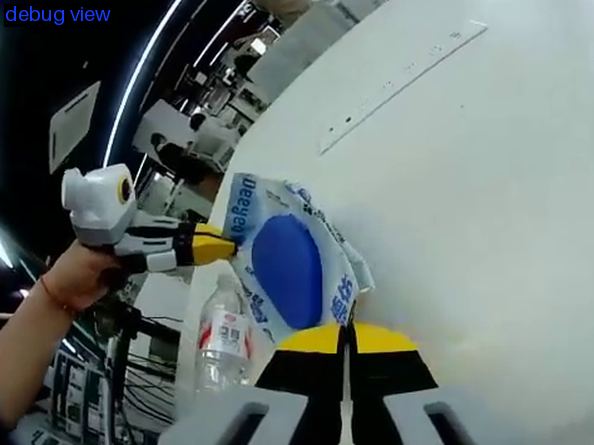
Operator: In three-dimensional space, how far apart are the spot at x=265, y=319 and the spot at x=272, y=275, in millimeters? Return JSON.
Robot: {"answer_mm": 45}
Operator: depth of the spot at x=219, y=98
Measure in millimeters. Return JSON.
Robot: {"answer_mm": 3203}
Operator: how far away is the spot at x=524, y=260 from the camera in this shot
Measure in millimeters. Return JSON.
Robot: {"answer_mm": 103}
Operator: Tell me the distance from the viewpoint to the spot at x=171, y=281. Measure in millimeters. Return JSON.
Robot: {"answer_mm": 1890}
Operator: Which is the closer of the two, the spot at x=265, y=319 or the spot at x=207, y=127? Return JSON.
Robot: {"answer": "spot at x=265, y=319"}
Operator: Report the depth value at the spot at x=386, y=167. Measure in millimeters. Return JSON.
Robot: {"answer_mm": 235}
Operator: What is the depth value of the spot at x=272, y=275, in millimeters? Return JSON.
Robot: {"answer_mm": 206}
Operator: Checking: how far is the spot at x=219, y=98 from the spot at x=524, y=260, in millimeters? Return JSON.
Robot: {"answer_mm": 3721}
